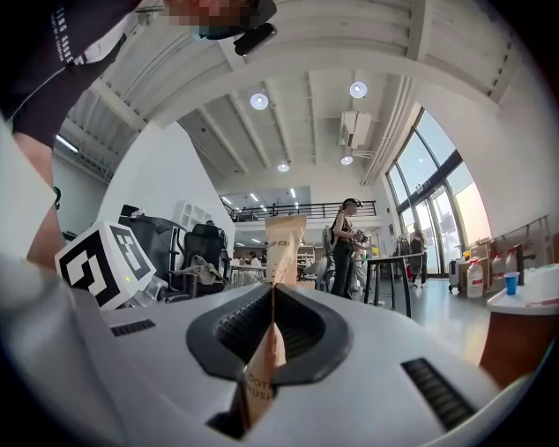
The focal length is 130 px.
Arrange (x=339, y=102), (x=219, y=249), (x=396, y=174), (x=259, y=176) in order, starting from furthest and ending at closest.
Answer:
(x=259, y=176)
(x=396, y=174)
(x=339, y=102)
(x=219, y=249)

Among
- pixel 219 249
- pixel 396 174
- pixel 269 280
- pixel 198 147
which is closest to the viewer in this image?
pixel 269 280

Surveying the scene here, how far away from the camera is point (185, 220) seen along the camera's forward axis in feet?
8.60

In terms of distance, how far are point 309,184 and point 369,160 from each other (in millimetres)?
3235

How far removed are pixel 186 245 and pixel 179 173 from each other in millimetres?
2182

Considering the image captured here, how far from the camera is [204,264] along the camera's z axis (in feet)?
4.65

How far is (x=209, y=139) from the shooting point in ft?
17.66

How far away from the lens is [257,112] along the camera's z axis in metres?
4.47

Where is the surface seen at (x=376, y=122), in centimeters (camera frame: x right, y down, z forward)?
(385.4, -395.2, 375.1)

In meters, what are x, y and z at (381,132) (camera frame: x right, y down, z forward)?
(3.925, -3.449, 3.754)

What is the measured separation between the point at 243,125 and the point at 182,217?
4.93m

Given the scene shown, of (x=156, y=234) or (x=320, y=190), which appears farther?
(x=320, y=190)

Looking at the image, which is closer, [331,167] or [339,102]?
[339,102]

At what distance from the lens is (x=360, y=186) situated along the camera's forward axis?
6.09 metres

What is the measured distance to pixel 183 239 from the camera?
4.903 ft

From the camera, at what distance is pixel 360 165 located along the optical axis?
245.77 inches

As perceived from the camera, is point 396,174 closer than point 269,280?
No

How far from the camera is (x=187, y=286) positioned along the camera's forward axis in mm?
317

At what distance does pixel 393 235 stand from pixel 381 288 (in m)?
2.69

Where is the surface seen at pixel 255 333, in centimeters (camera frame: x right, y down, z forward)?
(-1.7, 8.1, 8.1)

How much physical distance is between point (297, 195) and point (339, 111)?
4.51m

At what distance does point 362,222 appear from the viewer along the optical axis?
539.2cm

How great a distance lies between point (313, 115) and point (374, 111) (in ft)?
7.72
